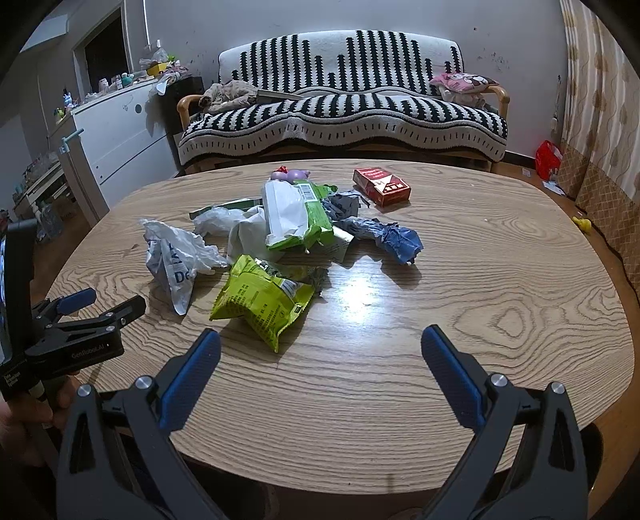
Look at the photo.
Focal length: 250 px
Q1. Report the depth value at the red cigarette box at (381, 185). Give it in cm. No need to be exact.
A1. 36 cm.

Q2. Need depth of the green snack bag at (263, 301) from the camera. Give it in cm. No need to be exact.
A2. 20 cm.

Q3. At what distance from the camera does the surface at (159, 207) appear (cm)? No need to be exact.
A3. 45 cm.

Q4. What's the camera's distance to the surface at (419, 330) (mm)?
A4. 213 mm.

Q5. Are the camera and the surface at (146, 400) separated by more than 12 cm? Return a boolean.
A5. False

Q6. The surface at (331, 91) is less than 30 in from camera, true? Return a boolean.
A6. False

